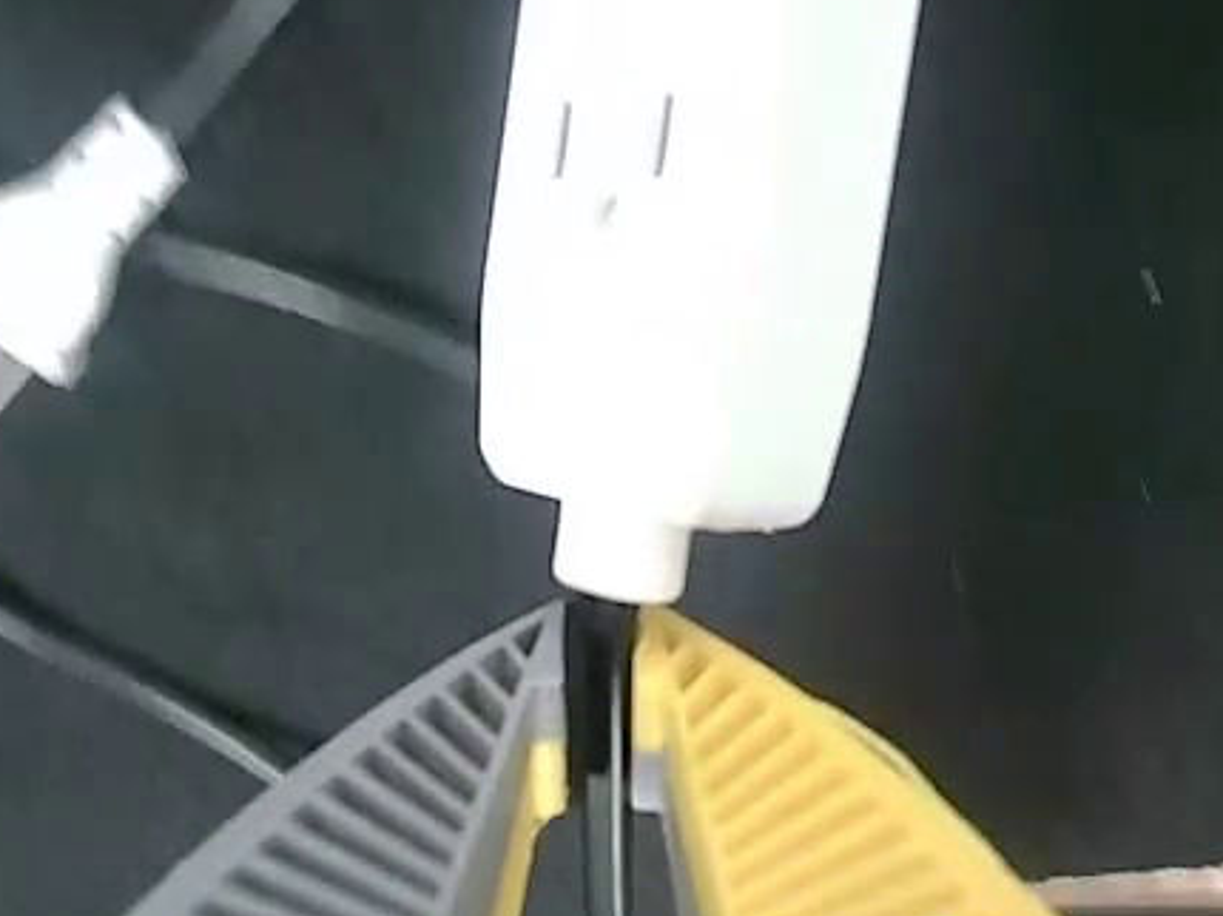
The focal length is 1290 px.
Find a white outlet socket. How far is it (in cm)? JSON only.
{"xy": [692, 200], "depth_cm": 11.1}
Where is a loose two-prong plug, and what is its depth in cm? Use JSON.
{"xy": [18, 285], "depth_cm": 20.6}
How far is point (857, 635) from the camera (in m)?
0.23
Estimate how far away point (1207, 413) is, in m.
0.21
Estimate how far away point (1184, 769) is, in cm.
24.4
